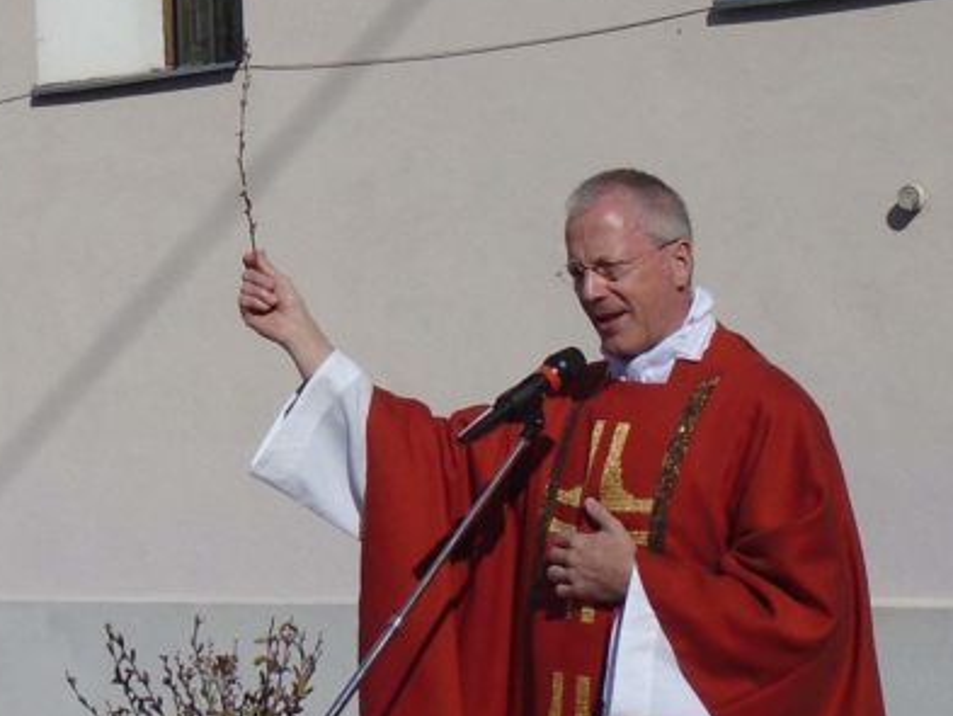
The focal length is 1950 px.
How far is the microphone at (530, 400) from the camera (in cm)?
306.4
